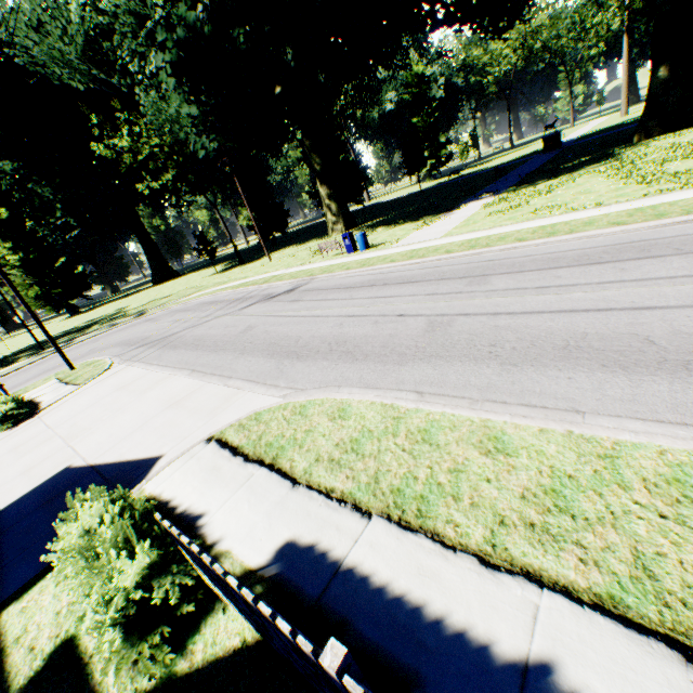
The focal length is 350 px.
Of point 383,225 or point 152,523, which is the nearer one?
point 152,523

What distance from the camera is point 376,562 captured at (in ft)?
11.6

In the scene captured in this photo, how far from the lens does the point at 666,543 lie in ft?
9.48

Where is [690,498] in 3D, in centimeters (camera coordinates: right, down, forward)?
(310, 137, 313)

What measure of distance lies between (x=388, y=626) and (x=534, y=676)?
3.68 ft

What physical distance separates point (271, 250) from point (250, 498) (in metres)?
42.1

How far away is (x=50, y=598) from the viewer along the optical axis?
4656 millimetres

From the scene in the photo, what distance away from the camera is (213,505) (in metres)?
5.09

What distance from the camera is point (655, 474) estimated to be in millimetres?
3418

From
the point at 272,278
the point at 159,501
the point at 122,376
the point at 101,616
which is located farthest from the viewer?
the point at 272,278

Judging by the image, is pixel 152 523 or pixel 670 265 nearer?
pixel 152 523

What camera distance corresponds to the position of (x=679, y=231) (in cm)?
870

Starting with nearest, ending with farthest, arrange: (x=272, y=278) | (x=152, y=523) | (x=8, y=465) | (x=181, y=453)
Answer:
1. (x=152, y=523)
2. (x=181, y=453)
3. (x=8, y=465)
4. (x=272, y=278)

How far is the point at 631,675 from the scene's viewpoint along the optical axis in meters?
2.31

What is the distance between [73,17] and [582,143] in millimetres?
44685

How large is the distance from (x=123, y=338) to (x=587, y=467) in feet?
77.3

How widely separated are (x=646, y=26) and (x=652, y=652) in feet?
265

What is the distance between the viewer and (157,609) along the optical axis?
12.4 ft

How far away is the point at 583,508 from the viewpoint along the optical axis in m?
3.36

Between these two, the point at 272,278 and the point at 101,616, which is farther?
the point at 272,278

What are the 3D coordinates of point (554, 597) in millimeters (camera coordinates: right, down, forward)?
(1693, 2036, 2814)

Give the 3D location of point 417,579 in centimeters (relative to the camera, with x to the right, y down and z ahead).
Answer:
(67, 220, 327)

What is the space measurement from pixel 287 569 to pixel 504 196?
2470cm
